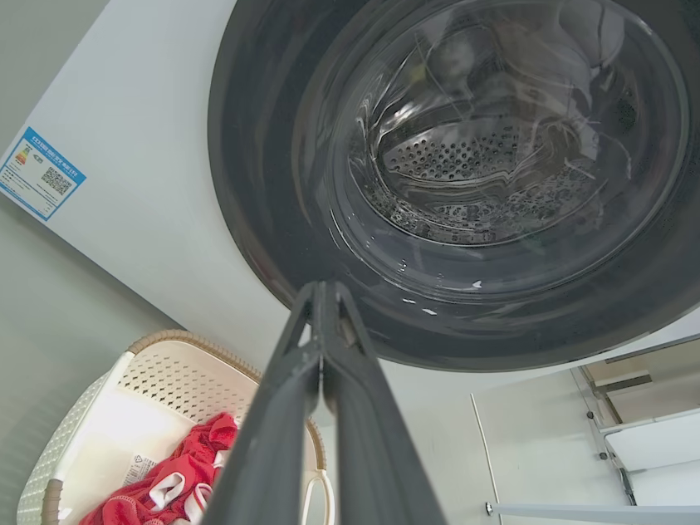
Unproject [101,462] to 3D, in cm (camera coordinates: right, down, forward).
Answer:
(-27.5, 22.2, 41.6)

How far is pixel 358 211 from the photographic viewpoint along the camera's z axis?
0.406m

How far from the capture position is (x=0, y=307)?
40.4 centimetres

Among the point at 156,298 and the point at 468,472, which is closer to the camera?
the point at 156,298

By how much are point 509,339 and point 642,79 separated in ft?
0.921

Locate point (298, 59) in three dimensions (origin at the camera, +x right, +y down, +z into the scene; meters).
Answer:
(-0.036, -0.143, 0.289)

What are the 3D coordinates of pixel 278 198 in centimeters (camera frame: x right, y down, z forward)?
(-6.5, -5.8, 37.1)

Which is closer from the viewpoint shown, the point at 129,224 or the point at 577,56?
the point at 577,56

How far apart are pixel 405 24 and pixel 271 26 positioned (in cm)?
9.2

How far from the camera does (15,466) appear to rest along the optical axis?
1.163ft

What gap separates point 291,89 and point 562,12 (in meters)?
0.192

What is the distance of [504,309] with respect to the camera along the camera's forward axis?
467 millimetres

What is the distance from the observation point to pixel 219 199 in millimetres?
369

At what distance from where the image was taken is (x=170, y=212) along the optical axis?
410mm

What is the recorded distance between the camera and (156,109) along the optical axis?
335 mm

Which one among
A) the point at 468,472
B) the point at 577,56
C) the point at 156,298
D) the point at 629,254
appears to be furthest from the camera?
the point at 468,472

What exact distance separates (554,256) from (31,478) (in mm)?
560

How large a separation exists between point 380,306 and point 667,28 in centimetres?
32.3

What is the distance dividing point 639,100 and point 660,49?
0.145ft

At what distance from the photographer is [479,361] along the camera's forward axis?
50.0 cm

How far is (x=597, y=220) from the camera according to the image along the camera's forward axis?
40.5cm

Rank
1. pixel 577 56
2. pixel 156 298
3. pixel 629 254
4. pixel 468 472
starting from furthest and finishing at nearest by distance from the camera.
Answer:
pixel 468 472 > pixel 156 298 > pixel 629 254 > pixel 577 56
